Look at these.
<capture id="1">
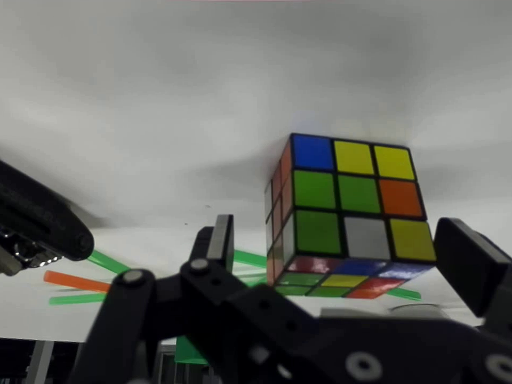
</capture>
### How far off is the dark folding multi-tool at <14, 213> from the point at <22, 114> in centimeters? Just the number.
5.3

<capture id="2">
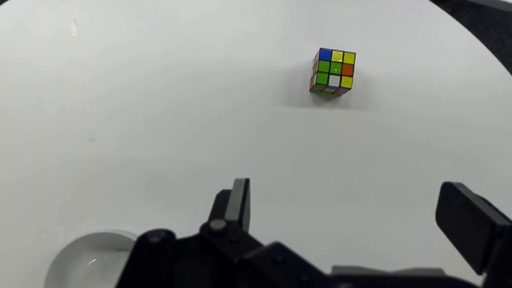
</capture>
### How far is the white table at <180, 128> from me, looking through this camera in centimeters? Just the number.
53.6

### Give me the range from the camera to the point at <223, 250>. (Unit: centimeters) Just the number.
10.3

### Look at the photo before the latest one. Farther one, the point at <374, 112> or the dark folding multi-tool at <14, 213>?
dark folding multi-tool at <14, 213>

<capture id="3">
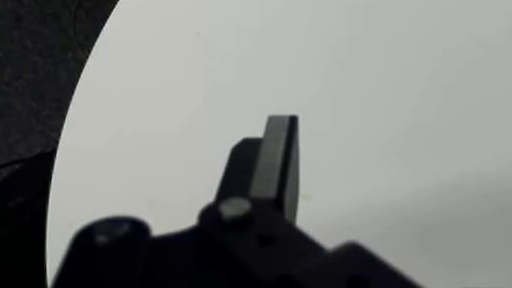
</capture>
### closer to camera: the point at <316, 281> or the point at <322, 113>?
point at <316, 281>

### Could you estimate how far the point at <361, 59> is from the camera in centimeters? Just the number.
57.9

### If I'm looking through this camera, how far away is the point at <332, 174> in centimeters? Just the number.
63.0

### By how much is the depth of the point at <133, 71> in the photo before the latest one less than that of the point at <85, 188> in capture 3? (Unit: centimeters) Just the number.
17.1

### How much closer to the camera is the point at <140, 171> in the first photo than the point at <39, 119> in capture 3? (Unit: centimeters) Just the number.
142.0

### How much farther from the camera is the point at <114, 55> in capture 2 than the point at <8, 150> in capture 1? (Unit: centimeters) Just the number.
38.2

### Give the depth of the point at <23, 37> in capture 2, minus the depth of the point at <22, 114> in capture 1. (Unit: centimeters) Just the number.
39.9

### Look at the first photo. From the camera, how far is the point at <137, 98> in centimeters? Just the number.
13.2

